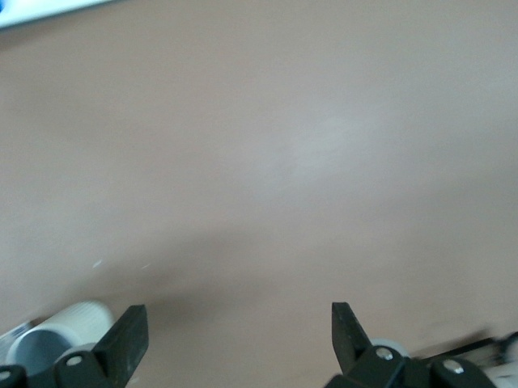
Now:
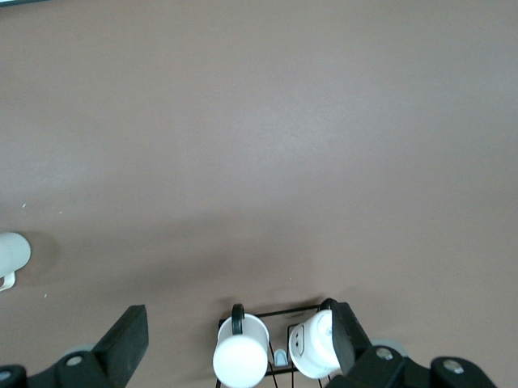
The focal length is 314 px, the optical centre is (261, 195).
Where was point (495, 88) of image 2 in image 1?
out of view
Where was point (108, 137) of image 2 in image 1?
[199, 160]
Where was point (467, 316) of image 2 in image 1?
out of view
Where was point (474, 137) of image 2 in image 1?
out of view
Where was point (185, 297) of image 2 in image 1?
[317, 354]
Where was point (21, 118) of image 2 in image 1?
[86, 149]
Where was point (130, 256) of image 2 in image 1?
[241, 311]
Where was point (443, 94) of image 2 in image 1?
out of view
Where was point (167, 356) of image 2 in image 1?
out of view
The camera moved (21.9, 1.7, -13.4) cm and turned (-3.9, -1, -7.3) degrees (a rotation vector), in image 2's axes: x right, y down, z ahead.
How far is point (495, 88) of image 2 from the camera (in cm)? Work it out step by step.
Same point in image 1: out of view, so can't triangulate
Depth by eye ≈ 59.8 cm
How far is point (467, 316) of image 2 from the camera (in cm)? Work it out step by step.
Same point in image 1: out of view, so can't triangulate
Depth by eye ≈ 64.9 cm
